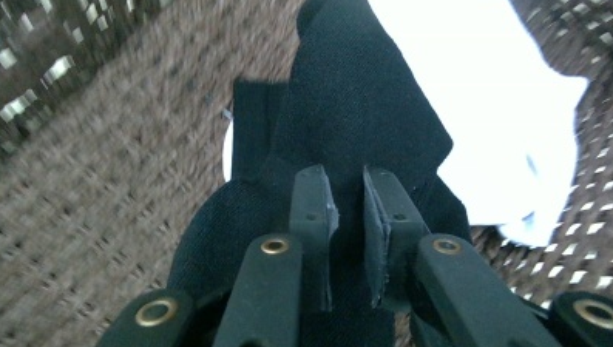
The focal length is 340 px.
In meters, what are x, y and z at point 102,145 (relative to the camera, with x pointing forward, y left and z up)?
(0.179, 0.109, 0.015)

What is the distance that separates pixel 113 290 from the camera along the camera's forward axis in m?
0.175

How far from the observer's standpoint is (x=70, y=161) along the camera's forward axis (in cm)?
17.6

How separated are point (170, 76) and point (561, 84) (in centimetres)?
22.5

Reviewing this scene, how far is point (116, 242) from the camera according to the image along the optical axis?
0.178 metres

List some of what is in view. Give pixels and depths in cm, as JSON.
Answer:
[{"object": "white cloth", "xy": [477, 104], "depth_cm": 19.0}, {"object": "black fabric garment", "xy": [354, 119], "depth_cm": 11.1}]

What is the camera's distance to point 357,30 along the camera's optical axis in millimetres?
112

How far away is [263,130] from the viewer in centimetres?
18.1

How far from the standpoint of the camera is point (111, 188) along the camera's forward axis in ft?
0.588

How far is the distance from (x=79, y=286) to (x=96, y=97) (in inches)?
3.91

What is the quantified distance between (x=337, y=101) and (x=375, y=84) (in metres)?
0.015

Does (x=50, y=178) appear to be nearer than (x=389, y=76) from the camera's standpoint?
No

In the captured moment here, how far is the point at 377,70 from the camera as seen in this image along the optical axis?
0.114 m

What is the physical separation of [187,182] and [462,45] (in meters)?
0.178

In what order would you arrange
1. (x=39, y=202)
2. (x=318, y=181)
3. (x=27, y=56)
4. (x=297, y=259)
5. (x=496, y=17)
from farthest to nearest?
(x=496, y=17), (x=39, y=202), (x=27, y=56), (x=318, y=181), (x=297, y=259)

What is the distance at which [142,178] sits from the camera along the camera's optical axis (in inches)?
7.17

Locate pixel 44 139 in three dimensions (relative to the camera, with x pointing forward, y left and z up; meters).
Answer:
(0.175, 0.136, 0.018)

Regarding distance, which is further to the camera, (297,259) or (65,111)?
(65,111)
